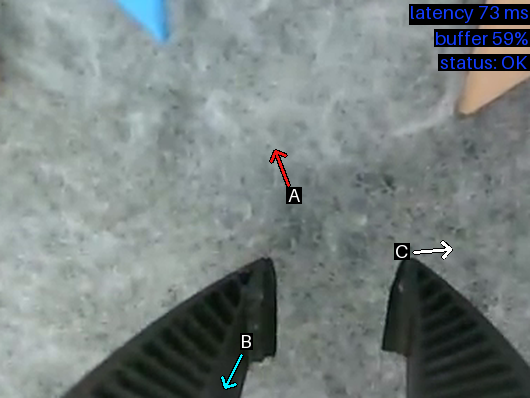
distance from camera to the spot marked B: 10 cm.
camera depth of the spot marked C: 14 cm.
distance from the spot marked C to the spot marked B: 6 cm.
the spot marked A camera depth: 13 cm.
